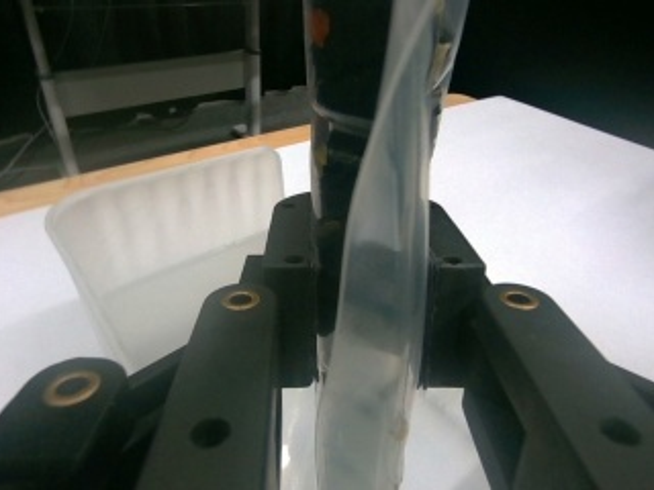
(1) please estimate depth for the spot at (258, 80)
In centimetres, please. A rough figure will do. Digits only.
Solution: 182
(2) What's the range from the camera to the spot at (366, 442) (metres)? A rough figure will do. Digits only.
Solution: 0.09
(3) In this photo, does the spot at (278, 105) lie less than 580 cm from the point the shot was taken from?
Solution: Yes
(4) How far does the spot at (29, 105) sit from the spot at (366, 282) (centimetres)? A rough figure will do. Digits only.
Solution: 208
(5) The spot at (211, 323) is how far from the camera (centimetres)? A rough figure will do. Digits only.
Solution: 7
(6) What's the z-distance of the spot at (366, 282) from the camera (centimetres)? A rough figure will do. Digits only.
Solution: 8
